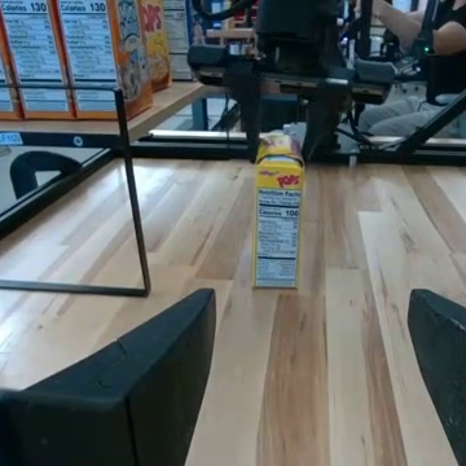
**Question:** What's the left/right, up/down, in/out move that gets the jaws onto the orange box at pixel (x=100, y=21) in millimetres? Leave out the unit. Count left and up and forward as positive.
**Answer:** [+146, +101, +251]

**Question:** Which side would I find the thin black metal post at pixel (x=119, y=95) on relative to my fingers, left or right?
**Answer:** left

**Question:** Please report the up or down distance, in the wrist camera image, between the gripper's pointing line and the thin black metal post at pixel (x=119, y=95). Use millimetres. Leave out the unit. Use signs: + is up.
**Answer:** +49

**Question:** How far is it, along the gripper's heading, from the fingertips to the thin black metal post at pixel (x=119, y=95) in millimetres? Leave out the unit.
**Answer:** 225

